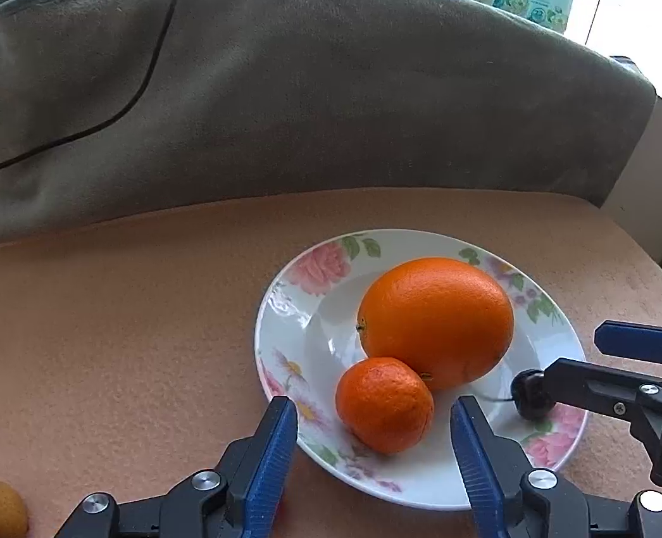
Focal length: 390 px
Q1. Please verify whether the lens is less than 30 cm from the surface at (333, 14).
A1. yes

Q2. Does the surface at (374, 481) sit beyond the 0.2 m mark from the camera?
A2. no

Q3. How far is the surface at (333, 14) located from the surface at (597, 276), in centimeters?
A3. Somewhere around 30.5 cm.

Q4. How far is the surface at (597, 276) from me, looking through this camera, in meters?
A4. Estimated at 0.293 m.

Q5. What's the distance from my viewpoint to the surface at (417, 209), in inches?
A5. About 12.4 in from the camera.

